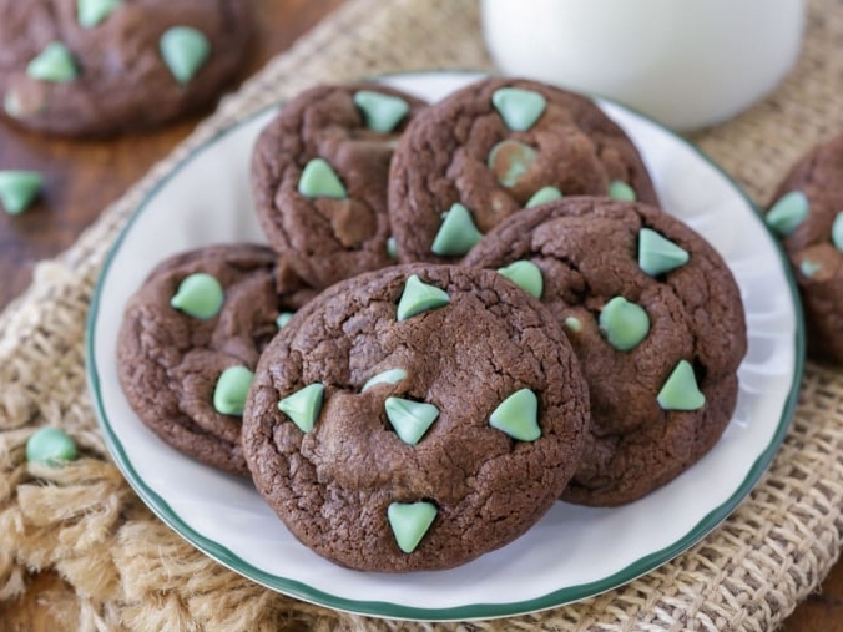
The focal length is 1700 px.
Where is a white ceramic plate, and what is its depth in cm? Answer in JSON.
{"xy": [561, 531], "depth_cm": 38.8}
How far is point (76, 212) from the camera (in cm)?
48.2
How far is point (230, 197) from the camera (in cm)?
44.9
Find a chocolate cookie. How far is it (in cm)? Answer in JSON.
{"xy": [414, 419], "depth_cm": 36.2}
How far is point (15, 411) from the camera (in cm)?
41.9
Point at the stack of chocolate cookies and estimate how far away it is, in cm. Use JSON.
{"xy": [443, 323], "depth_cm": 37.1}
